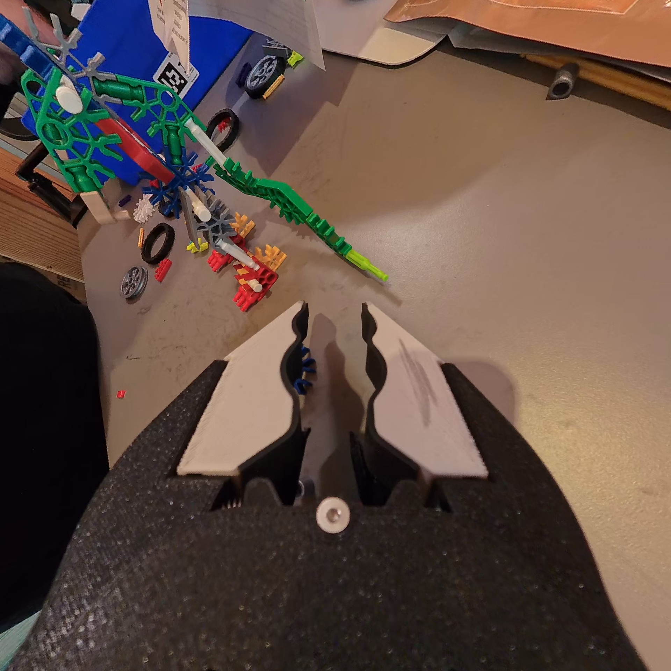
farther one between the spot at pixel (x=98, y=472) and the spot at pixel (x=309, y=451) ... spot at pixel (x=98, y=472)
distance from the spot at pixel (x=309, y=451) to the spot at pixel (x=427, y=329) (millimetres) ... 91
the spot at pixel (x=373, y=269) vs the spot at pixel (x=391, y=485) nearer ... spot at pixel (x=391, y=485)
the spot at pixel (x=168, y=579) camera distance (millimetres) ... 43
